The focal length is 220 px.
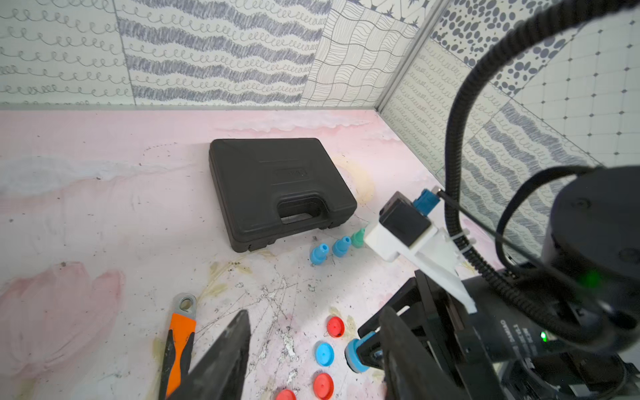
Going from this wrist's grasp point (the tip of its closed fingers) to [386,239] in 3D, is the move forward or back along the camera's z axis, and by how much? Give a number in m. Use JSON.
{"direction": "forward", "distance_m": 0.084}

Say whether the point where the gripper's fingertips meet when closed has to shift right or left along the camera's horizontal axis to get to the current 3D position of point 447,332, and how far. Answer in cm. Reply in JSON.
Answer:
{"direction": "right", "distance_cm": 9.8}

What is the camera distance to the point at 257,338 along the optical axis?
296 millimetres

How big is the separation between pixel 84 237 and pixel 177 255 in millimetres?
112

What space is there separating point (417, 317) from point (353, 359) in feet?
0.264

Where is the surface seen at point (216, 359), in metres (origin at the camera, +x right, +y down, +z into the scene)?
(-0.030, 0.047, 0.068)

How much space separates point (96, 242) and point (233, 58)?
16.47 inches

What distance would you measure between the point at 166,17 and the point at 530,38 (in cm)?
52.1

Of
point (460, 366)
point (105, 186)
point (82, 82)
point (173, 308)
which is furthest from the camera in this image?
point (82, 82)

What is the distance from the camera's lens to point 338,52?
64.4 centimetres

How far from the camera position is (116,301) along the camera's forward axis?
0.873 feet

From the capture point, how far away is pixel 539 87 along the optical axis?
569 mm

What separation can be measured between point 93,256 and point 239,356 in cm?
32.5

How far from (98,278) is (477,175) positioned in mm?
915

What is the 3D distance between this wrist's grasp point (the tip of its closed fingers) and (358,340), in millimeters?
160

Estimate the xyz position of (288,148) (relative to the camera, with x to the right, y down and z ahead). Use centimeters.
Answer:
(-5.4, -8.6, 44.5)

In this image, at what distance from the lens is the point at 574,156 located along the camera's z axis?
546 millimetres

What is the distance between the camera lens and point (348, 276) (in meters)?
0.401

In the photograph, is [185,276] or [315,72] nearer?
[185,276]

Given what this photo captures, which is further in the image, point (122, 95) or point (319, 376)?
point (122, 95)

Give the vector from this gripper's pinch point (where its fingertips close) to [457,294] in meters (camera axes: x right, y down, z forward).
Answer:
(0.104, 0.018, 0.069)

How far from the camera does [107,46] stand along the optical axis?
38.4 cm

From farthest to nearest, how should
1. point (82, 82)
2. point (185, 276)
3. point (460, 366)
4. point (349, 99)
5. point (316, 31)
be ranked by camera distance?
point (349, 99) > point (316, 31) > point (82, 82) > point (185, 276) > point (460, 366)

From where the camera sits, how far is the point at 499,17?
0.607m

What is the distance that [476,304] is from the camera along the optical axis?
0.548ft

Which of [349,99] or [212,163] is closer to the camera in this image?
[212,163]

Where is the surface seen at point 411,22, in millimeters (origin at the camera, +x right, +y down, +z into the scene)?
(302, -509, 707)
